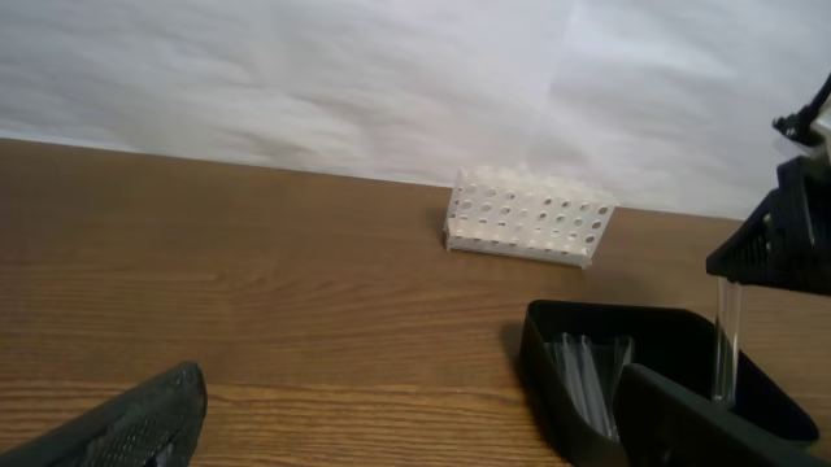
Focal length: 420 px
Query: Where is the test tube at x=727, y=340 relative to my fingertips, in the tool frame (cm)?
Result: Right by 24.5 centimetres, down by 15.1 centimetres and forward by 20.6 centimetres
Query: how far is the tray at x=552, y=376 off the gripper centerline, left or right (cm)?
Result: Right by 9.7 centimetres
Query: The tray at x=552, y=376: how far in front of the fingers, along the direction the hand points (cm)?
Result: 16.4 centimetres
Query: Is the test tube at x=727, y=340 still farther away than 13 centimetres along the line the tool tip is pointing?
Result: Yes
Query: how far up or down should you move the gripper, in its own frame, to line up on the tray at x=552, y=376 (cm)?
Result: Down by 15.6 centimetres
